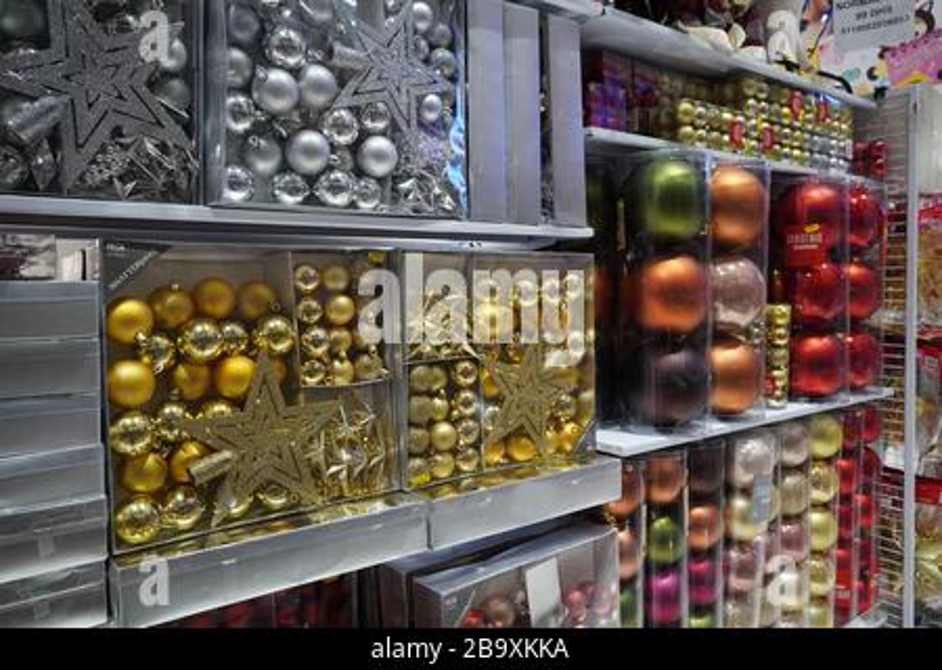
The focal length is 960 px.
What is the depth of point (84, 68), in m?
1.246
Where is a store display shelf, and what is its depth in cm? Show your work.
Location: (264, 557)
Opposite edges: (114, 599), (423, 520)
Apparent size = sqrt((423 - 114)^2 + (599 - 520)^2) = 319 px
True size: about 45.1 cm
Depth = focal length * true size / apparent size = 960 * 45.1 / 319 = 135.7 cm
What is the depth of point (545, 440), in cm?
169.3
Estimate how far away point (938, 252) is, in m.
2.426
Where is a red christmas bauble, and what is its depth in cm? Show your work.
Location: (817, 365)
Opposite edges: (815, 396), (817, 336)
Apparent size = sqrt((817 - 815)^2 + (396 - 336)^2) = 60 px
True size: about 13.8 cm
Depth = focal length * true size / apparent size = 960 * 13.8 / 60 = 220.8 cm
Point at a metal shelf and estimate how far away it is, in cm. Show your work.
Location: (723, 428)
Opposite edges: (599, 449), (890, 394)
Apparent size = sqrt((890 - 599)^2 + (449 - 394)^2) = 296 px
True size: about 55.5 cm
Depth = focal length * true size / apparent size = 960 * 55.5 / 296 = 180.0 cm
